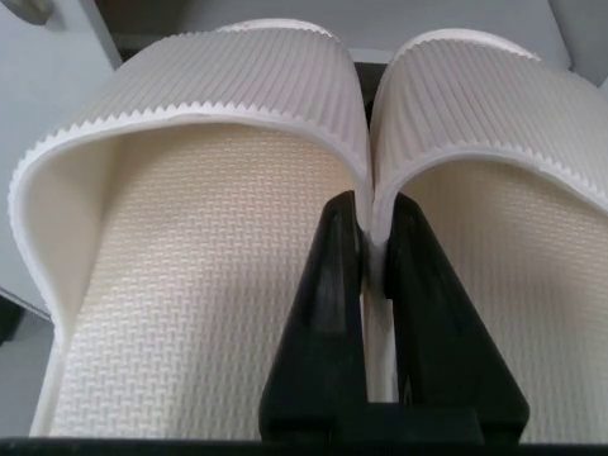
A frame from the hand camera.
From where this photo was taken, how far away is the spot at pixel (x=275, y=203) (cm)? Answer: Its depth is about 20.5 cm.
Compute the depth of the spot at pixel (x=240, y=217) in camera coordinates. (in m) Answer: It's about 0.206 m away.
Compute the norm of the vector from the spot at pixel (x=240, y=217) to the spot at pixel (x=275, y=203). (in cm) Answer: The distance is about 1.9 cm.
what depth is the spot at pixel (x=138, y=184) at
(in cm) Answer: Approximately 20.8 cm.
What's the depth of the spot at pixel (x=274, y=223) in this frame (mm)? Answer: That's 203 mm.
